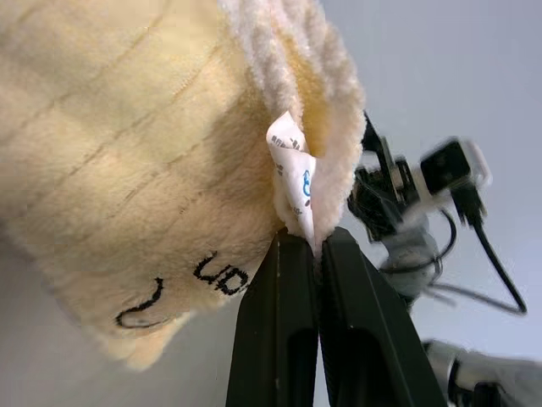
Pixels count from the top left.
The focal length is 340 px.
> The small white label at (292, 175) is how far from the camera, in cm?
From the lens, the small white label at (292, 175) is about 7.9 cm away.
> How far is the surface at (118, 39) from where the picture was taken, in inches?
The surface at (118, 39) lies at roughly 3.2 in from the camera.
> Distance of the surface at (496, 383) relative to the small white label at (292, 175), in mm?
As the crow flies, the small white label at (292, 175) to the surface at (496, 383) is 361 mm.
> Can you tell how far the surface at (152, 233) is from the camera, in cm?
The camera sees the surface at (152, 233) at a depth of 9.2 cm.
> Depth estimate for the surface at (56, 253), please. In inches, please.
Relative to the camera, the surface at (56, 253) sits at a depth of 3.7 in.
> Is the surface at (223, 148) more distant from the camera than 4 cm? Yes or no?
yes
